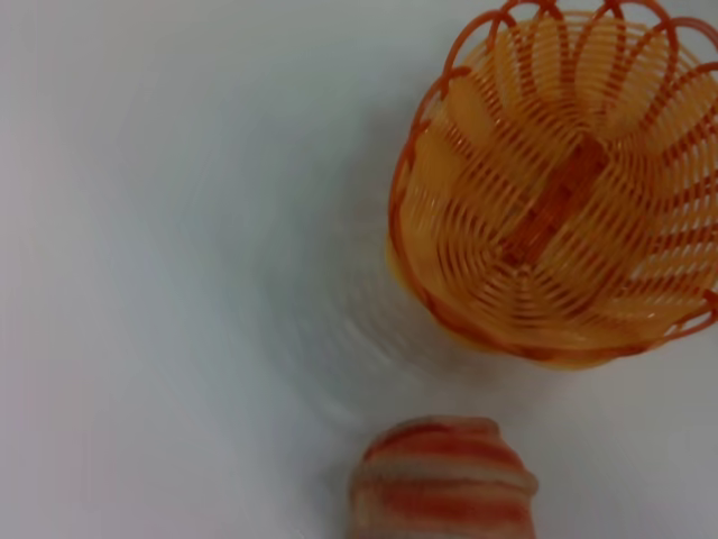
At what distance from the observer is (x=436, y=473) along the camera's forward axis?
206mm

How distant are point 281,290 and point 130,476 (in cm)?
8.3

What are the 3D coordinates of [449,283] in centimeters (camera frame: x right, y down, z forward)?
(3.8, 0.4, 26.2)

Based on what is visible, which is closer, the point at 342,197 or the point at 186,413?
the point at 186,413

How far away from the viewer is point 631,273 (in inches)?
10.78

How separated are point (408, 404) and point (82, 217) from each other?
141mm

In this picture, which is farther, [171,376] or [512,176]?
[512,176]

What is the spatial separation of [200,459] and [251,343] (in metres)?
0.04

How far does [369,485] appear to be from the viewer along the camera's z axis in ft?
0.70

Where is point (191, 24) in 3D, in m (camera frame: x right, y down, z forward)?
(-0.072, -0.111, 0.308)

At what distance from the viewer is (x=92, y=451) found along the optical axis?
22.6 centimetres

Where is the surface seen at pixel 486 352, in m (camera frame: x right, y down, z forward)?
(0.052, 0.031, 0.263)

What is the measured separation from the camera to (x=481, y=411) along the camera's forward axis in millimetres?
255

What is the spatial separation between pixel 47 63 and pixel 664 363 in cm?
28.0

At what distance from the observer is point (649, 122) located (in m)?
0.30

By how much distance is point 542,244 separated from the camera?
27.7cm

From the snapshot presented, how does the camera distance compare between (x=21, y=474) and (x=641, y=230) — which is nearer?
(x=21, y=474)

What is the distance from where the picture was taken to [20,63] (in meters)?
0.28

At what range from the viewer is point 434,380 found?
25.7cm

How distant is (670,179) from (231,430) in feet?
0.68

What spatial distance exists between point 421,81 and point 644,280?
0.433ft
